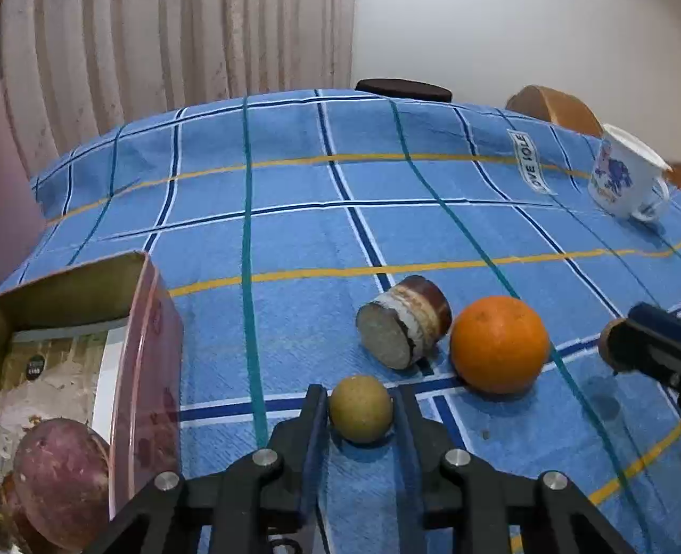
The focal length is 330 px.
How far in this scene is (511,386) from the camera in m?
0.122

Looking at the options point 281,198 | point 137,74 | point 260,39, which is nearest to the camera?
point 281,198

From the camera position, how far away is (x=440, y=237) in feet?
0.731

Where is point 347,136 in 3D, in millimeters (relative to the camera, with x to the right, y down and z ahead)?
(6, -142, 310)

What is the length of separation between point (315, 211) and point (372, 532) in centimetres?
20.9

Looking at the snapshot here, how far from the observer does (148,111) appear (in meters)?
0.922

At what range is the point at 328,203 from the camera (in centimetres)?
25.2

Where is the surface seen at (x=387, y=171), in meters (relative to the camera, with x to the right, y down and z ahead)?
(0.043, -0.100, 0.295)

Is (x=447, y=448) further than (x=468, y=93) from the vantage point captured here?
No

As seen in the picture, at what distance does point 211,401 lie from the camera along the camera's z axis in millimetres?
130

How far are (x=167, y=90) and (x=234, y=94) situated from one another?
1.141 feet

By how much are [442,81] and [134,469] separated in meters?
2.631

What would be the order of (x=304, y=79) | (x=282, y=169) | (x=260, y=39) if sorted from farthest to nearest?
(x=304, y=79)
(x=260, y=39)
(x=282, y=169)

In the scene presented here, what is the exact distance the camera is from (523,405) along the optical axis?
0.128 metres

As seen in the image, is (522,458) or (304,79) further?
(304,79)

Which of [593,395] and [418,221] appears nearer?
[593,395]

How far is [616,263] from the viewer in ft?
0.695

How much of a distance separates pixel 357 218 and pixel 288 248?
0.058 meters

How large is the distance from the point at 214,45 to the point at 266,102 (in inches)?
42.85

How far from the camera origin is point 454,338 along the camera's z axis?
5.24 inches

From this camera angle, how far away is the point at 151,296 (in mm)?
125

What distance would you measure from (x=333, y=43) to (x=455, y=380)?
92.46 inches

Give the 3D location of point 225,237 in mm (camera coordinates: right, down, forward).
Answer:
(-80, -29, 219)
